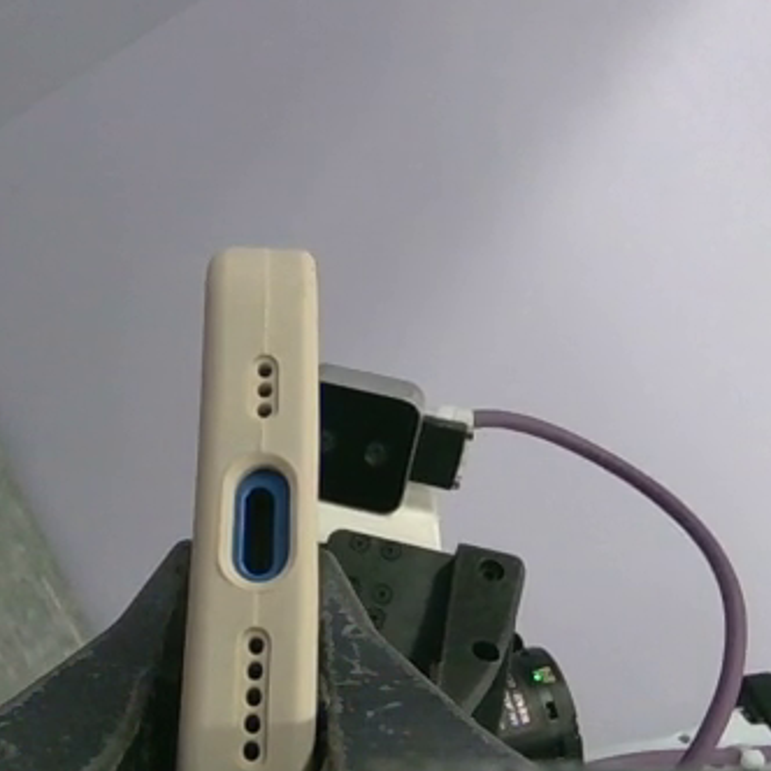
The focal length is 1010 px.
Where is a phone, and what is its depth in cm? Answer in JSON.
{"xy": [268, 312], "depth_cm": 10.5}
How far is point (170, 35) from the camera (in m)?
0.907
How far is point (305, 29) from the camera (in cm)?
88.8
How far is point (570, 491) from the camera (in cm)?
83.2
